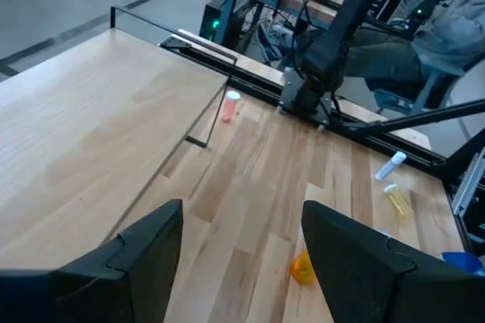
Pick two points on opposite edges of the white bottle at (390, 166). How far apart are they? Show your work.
True size: about 7.6 cm
Edge pixels: (377, 179), (404, 153)
Apparent size = sqrt((404 - 377)^2 + (179 - 153)^2) = 37 px
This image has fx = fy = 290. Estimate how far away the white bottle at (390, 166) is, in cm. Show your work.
Depth = focal length * true size / apparent size = 290 * 7.6 / 37 = 59.6 cm
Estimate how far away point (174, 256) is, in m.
0.09
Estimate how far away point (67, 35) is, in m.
2.23
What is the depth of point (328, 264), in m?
0.09
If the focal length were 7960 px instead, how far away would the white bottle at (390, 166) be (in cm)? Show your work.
Depth = focal length * true size / apparent size = 7960 * 7.6 / 37 = 1635.0 cm
